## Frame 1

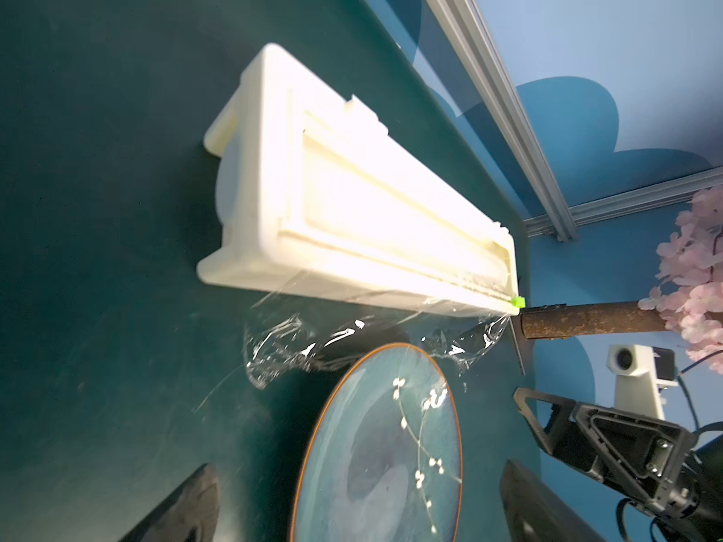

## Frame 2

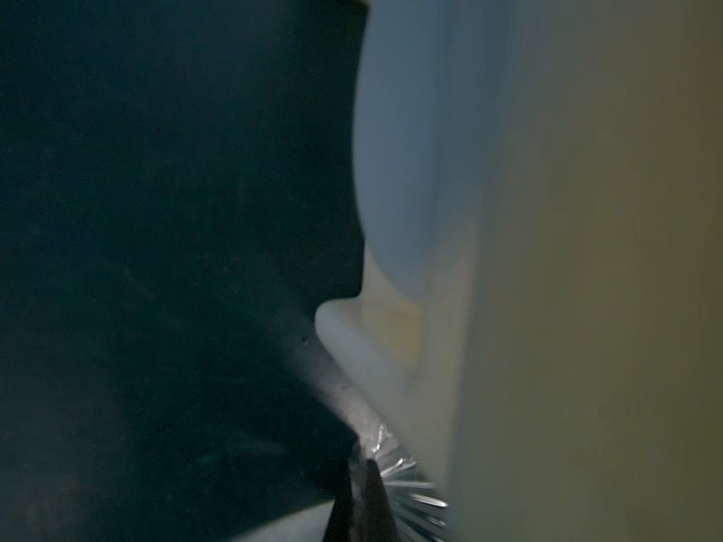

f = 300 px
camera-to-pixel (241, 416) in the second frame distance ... 3.1 in
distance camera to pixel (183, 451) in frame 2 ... 2.9 in
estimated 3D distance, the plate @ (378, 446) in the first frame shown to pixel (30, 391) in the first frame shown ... 8.5 in
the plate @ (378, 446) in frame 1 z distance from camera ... 9.8 in
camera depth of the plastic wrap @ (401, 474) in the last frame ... 3.7 in
